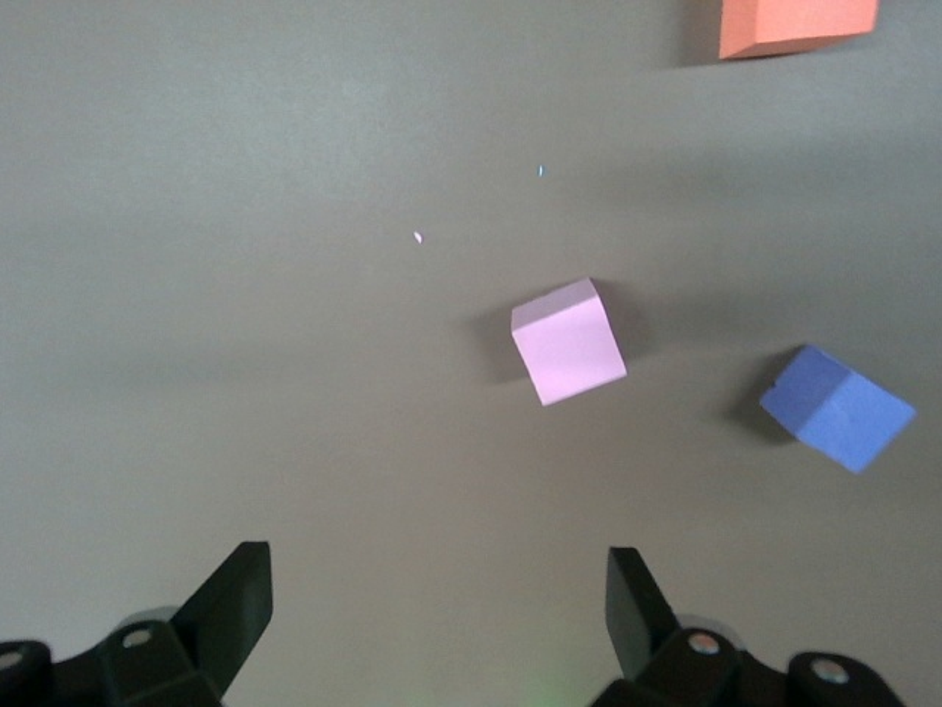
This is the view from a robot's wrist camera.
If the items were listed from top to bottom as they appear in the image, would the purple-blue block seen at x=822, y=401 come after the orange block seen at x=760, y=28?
Yes
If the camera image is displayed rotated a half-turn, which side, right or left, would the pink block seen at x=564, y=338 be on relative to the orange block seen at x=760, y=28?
Right
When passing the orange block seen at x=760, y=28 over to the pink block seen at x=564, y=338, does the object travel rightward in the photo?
No
